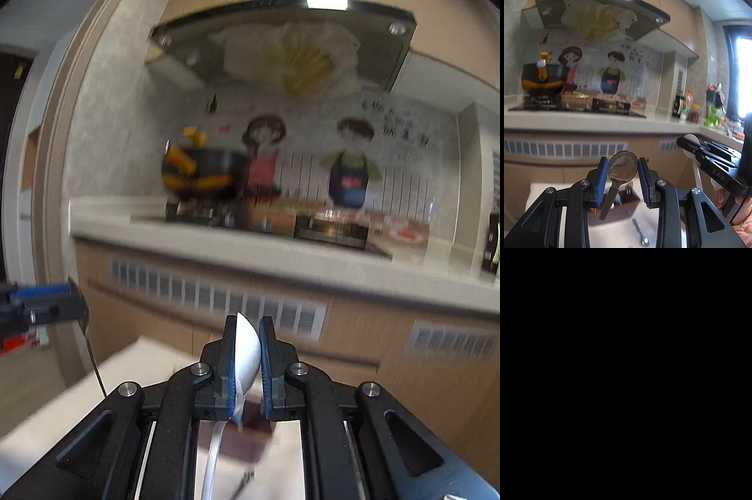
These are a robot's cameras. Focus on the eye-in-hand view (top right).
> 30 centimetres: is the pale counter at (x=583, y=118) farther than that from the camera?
yes
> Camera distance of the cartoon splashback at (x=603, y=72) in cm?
92.8
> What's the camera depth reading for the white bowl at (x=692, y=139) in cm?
18.5
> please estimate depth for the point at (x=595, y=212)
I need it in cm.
25.4
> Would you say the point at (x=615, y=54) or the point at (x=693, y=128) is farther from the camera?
point at (x=615, y=54)
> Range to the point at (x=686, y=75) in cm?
107.8
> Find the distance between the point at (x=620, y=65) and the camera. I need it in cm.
97.1
